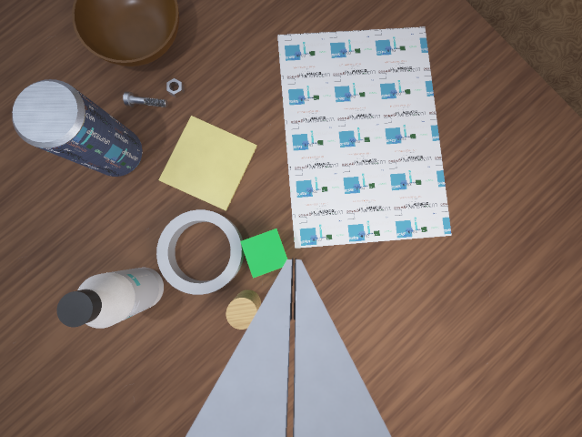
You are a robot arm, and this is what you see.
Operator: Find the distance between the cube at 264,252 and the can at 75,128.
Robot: around 218 mm
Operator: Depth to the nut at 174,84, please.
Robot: around 397 mm
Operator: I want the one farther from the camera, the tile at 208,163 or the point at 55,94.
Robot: the tile at 208,163
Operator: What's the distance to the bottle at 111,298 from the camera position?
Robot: around 277 mm
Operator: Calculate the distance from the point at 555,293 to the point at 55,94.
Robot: around 618 mm
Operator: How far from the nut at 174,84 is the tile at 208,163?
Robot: around 119 mm
